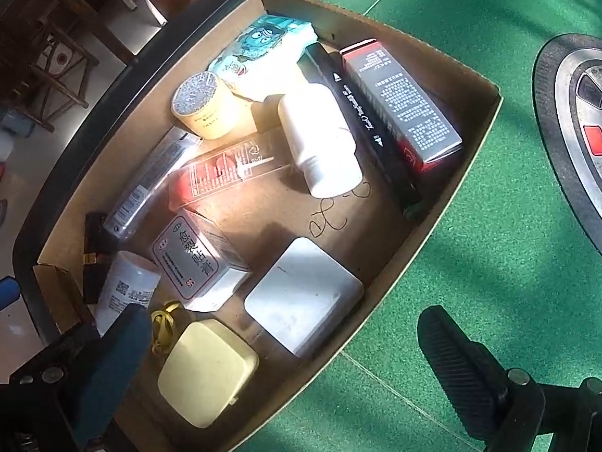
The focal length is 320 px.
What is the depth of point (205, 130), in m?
0.209
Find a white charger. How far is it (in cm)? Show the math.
Location: (303, 295)
Edge pixels: (272, 335), (335, 260)
Size in the image = √((335 − 272)² + (335 − 260)²) = 98 px
Physical size ≈ 5.0 cm
Distance = focal length × physical size ÷ size in the image = 320 × 5.0 ÷ 98 = 16.3 cm
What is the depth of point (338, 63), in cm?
19.8
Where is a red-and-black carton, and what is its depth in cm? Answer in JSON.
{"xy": [399, 99], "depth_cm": 16.4}
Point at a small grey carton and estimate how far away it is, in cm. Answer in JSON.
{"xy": [199, 258], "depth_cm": 16.1}
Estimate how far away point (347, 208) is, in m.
0.185
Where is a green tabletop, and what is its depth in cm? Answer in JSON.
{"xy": [472, 324], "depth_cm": 15.0}
